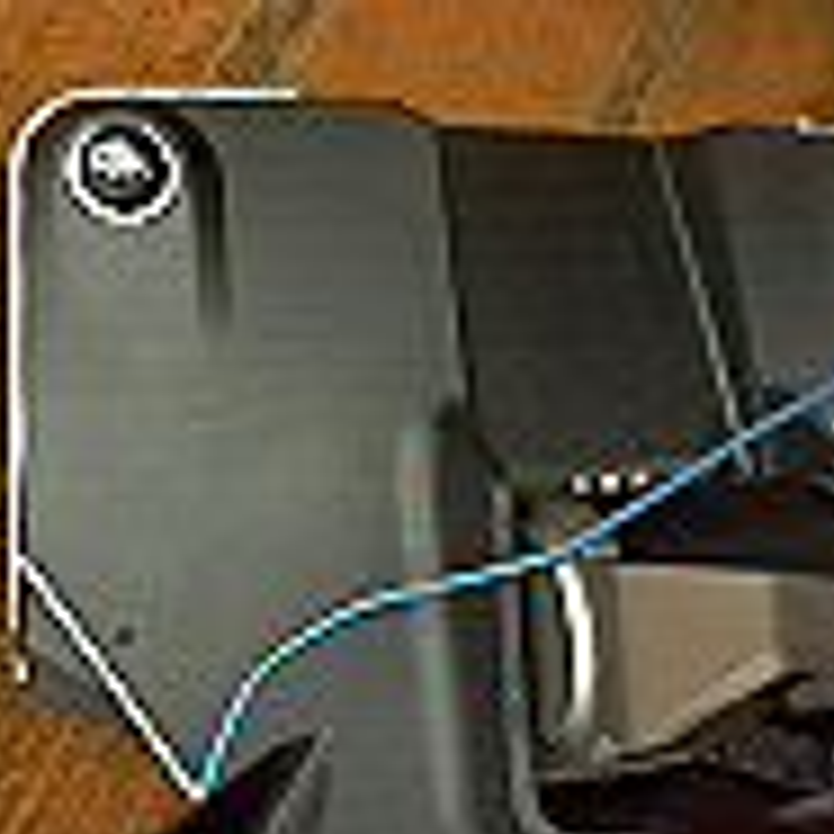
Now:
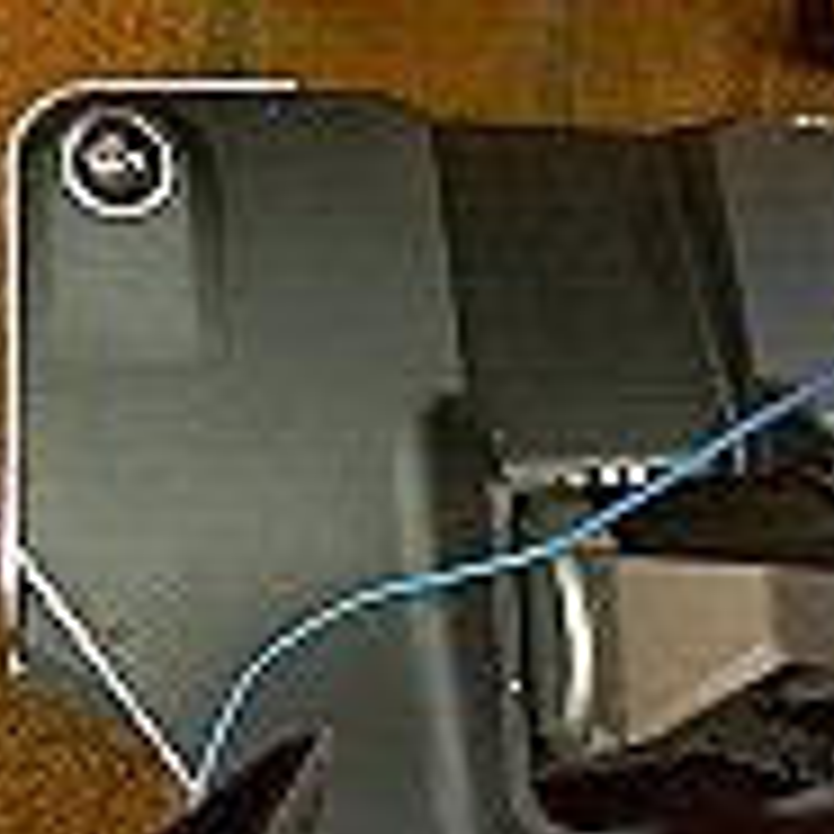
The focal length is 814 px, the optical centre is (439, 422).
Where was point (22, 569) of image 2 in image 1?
moved
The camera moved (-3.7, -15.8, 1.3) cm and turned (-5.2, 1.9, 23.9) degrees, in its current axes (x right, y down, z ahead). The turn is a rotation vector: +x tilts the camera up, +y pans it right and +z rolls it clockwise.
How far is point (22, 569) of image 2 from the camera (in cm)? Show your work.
Same point in image 1: it moved, so can't triangulate
Depth by eye ≈ 37.4 cm
